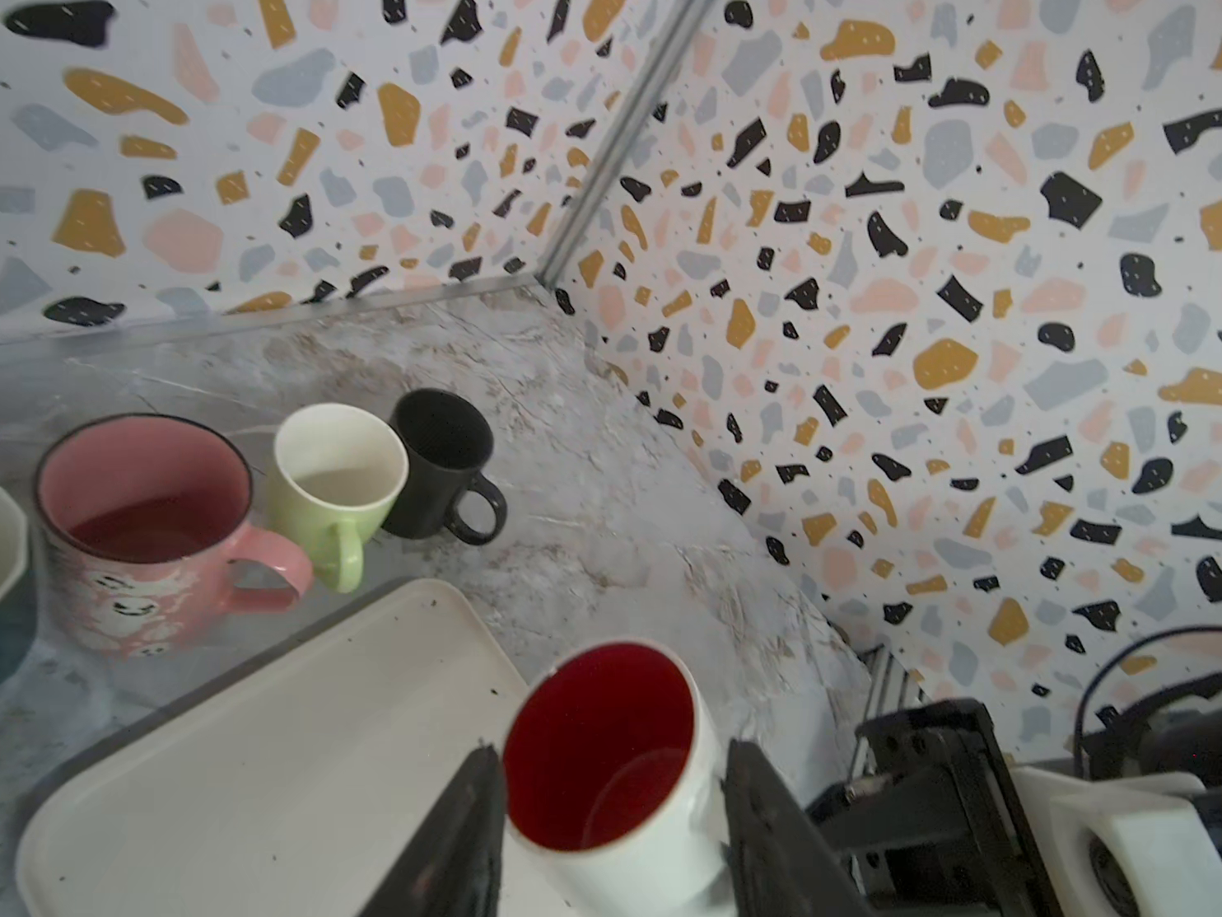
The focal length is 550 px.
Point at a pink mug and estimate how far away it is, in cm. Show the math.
Pixel: (142, 481)
Endpoints: (121, 415), (199, 634)
Apparent size = √((199 − 121)² + (634 − 415)²) = 232 px
True size ≈ 12.7 cm
Distance from the camera = focal length × true size / apparent size = 550 × 12.7 / 232 = 30.1 cm
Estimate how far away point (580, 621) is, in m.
0.53
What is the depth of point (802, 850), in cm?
6.8
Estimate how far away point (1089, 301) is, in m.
0.59
